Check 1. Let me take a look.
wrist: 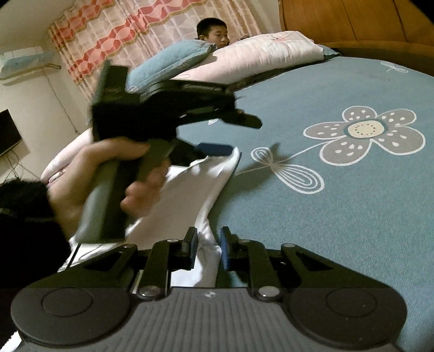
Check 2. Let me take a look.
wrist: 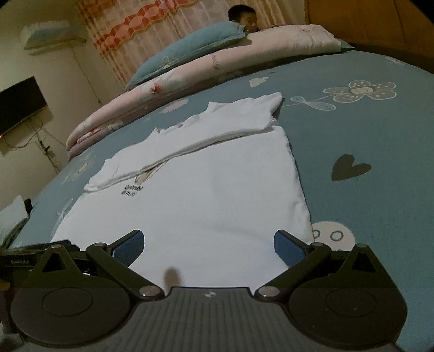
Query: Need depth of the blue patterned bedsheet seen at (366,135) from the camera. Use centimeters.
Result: 17.7
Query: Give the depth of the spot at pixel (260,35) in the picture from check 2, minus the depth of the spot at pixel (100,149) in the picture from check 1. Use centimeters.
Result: 55.7
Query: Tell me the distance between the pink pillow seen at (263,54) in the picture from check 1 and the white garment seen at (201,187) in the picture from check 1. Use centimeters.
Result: 62.8
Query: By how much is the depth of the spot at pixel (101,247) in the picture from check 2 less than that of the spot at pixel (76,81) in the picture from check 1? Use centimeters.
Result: 195.8
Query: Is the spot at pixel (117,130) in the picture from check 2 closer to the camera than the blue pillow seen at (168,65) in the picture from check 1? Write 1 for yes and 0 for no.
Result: 0
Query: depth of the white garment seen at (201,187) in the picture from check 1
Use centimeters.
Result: 22.9
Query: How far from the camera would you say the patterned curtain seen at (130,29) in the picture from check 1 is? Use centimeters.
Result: 169.4
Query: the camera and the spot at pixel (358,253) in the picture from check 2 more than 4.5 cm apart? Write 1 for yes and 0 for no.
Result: 1
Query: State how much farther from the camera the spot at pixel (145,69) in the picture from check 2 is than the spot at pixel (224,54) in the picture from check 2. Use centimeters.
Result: 20.0
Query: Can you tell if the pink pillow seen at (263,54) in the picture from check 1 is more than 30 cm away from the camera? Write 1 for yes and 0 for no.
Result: 1
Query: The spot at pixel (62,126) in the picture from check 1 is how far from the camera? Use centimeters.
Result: 202.5
